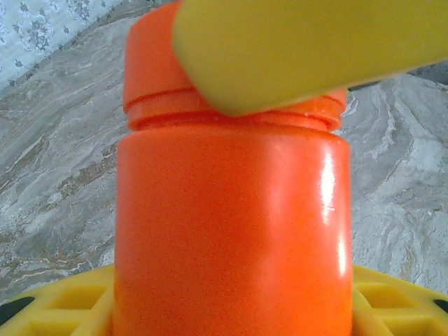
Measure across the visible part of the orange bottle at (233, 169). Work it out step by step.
True size: about 4.7 cm
Opposite edges: (118, 169), (348, 169)
Apparent size = 348 - 118 = 230 px
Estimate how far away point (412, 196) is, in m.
0.378
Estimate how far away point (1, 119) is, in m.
0.404
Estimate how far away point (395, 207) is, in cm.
36.6
